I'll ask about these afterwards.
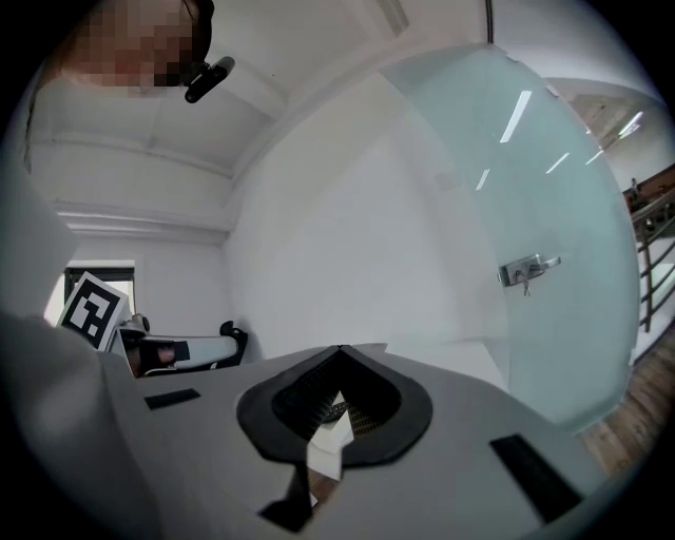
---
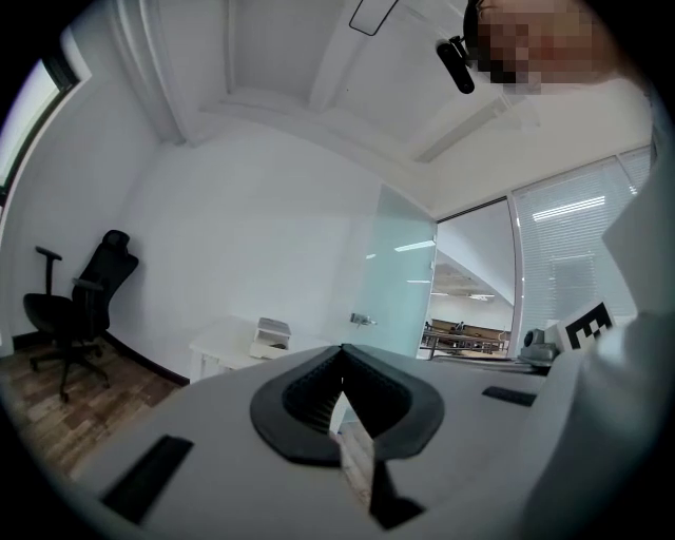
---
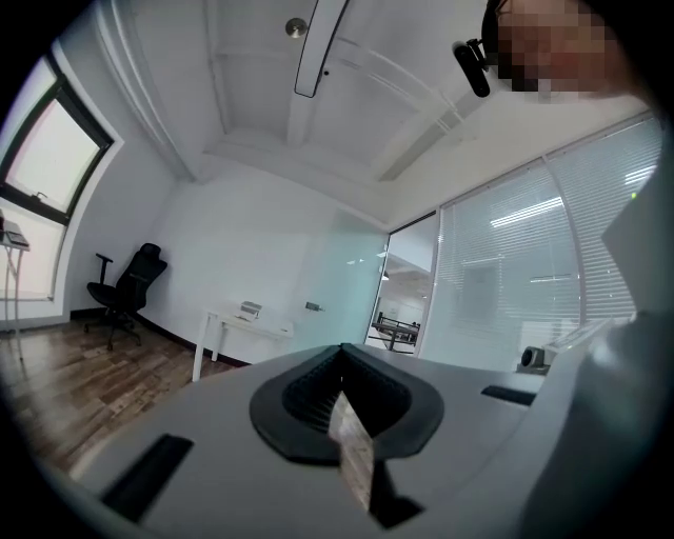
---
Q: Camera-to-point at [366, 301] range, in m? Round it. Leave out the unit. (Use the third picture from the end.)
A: 0.8
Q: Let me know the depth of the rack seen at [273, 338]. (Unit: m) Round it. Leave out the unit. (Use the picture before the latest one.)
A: 0.8
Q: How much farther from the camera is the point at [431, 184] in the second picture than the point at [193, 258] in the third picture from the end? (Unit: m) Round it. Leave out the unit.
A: 0.5
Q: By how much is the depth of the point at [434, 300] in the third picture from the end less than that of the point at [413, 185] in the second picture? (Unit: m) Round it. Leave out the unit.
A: 1.3
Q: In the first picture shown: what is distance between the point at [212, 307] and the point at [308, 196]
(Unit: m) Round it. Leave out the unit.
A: 1.6
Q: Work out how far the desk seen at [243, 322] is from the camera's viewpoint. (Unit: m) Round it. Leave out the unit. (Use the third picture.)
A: 1.2
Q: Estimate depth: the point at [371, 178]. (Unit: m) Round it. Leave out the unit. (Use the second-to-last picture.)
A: 1.5
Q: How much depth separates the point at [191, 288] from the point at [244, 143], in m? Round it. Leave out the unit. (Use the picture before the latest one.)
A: 0.2
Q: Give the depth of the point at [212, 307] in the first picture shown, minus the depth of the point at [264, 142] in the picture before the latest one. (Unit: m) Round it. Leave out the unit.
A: 0.3
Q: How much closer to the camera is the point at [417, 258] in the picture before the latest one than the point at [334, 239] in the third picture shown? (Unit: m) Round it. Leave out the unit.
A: 0.5
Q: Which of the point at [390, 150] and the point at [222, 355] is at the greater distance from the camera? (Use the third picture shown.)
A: point at [390, 150]
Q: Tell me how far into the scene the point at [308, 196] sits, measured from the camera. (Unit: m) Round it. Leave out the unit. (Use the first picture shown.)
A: 1.0
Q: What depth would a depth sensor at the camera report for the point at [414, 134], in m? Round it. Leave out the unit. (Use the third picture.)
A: 1.6
